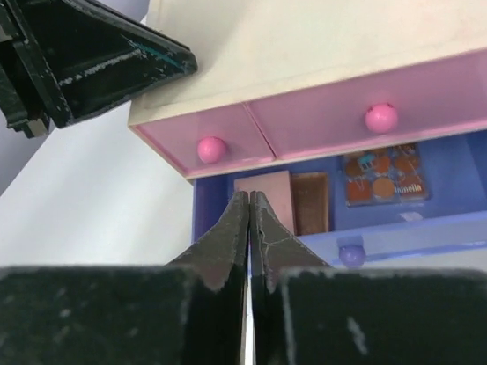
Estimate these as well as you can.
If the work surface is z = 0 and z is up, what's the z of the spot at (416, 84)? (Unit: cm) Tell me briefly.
The spot at (416, 84) is 21.4 cm above the work surface.

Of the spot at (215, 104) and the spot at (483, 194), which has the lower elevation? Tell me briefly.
Of the spot at (215, 104) and the spot at (483, 194), the spot at (483, 194) is lower.

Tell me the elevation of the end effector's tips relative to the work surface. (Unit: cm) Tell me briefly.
The fingertips are 26.9 cm off the work surface.

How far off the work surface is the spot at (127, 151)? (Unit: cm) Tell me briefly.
Relative to the work surface, the height of the spot at (127, 151) is 0.0 cm.

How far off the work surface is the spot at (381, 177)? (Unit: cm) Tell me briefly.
Relative to the work surface, the height of the spot at (381, 177) is 8.5 cm.

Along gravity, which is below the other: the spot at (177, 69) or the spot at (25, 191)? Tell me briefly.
The one that's lower is the spot at (25, 191).

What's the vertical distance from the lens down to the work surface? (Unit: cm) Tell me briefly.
The camera is 40.0 cm above the work surface.

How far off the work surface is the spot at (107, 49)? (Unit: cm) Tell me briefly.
The spot at (107, 49) is 28.5 cm above the work surface.

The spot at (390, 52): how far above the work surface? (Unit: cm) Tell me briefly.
Measured up from the work surface, the spot at (390, 52) is at 23.4 cm.

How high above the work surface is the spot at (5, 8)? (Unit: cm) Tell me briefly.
Relative to the work surface, the height of the spot at (5, 8) is 32.9 cm.

